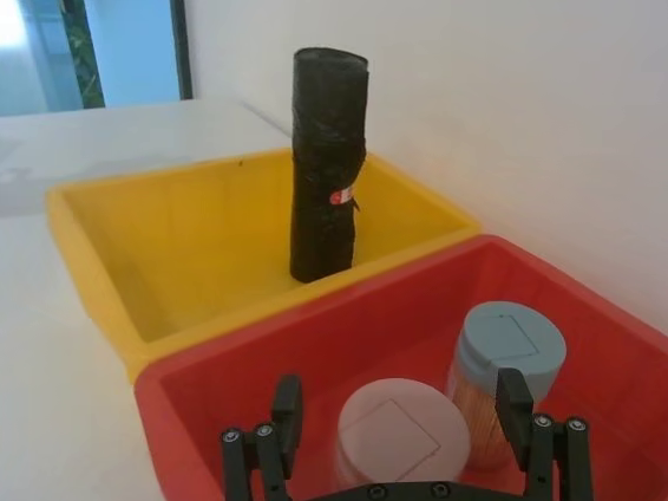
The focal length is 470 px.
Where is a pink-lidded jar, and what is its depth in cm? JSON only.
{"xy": [388, 436], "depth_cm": 16.9}
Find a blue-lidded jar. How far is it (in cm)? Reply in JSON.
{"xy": [510, 346], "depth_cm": 21.6}
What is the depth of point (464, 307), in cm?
33.5
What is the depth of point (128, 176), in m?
0.327
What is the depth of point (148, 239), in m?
0.350
